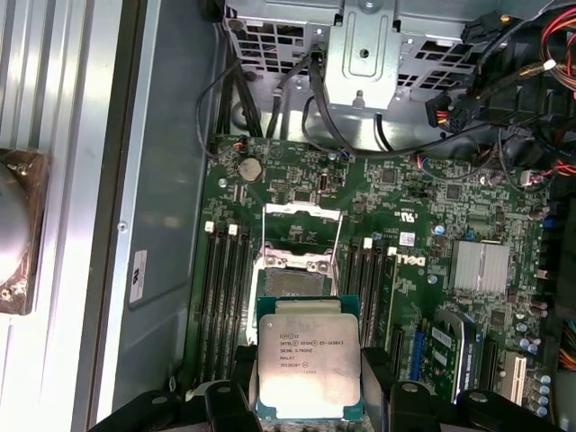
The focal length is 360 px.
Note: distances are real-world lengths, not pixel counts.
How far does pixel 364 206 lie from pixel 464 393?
0.223m

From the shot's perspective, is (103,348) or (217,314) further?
(217,314)

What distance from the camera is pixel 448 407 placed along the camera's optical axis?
101 millimetres

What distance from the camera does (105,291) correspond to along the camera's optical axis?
0.558ft

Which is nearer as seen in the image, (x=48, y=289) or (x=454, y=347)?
(x=454, y=347)

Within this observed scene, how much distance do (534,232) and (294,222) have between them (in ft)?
0.694

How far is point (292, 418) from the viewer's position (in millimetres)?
143

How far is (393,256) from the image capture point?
0.314 meters

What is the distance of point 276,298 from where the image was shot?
164 millimetres

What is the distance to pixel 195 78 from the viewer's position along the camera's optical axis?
0.873ft

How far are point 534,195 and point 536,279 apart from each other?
7.4 centimetres

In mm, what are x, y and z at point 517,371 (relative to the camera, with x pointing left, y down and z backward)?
(-197, 129, -302)

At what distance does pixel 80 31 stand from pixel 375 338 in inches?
15.84

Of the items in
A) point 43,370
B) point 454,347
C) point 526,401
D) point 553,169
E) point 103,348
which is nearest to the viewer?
point 103,348

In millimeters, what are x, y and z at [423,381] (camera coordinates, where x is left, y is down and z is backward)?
(-114, 135, -297)

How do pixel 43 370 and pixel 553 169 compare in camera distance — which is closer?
pixel 553 169

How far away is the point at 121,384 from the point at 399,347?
22.2 cm

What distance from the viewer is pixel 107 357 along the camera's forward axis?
17.0cm

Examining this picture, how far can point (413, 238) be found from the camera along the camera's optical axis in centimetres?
31.5

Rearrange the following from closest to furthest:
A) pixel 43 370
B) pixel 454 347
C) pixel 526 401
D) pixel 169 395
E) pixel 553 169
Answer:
pixel 169 395 < pixel 454 347 < pixel 553 169 < pixel 526 401 < pixel 43 370

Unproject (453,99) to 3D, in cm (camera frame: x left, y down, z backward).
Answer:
(-13.0, -9.5, -27.8)

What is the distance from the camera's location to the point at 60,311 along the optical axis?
1.109 ft

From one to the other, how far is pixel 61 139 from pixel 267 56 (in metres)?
0.215
